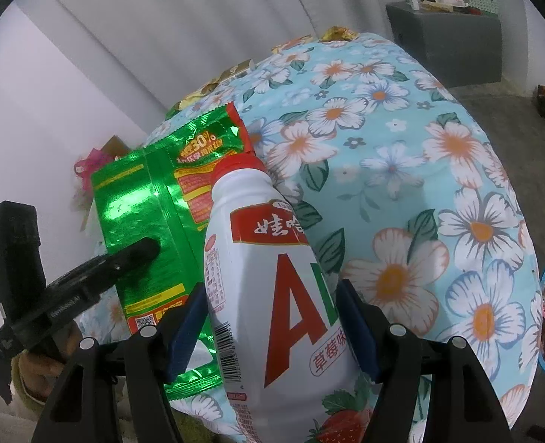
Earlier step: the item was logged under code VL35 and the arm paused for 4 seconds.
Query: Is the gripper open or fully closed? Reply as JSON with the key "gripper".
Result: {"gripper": "open"}
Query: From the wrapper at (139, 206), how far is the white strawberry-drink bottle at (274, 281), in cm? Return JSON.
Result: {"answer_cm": 14.9}
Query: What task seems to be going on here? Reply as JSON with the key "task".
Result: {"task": "picking up or placing a bottle on a bed"}
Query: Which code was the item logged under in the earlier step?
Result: Code VL35
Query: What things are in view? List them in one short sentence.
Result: A white bottle with a red cap, a green packet, a floral sheet and two black gripper fingers are in view.
